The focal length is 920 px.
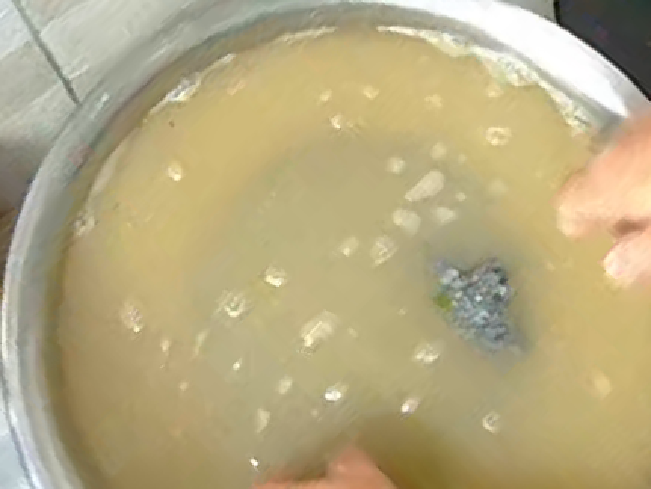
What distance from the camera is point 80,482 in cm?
56.4

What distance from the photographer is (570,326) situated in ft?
1.999

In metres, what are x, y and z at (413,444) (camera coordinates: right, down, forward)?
(0.055, 0.126, 0.592)

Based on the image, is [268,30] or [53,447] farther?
[268,30]

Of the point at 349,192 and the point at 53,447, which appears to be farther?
the point at 349,192

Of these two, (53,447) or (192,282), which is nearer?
(53,447)

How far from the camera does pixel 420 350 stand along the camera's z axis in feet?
1.975

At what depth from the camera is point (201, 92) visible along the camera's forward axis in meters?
0.631

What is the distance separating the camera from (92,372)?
23.16 inches

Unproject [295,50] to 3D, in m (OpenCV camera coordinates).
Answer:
(-0.021, -0.137, 0.641)

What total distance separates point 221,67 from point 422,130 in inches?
5.77

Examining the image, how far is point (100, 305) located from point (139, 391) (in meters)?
0.062

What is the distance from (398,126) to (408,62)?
4.7cm

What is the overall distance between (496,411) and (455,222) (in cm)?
12.6

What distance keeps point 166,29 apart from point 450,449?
1.102 feet

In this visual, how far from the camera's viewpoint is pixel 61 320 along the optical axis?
23.17 inches

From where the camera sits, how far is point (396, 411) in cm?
59.6

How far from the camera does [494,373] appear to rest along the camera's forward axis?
601 mm

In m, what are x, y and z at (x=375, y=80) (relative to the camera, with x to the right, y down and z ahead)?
(0.035, -0.115, 0.643)

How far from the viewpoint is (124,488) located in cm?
57.2

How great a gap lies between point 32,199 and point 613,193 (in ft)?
1.187
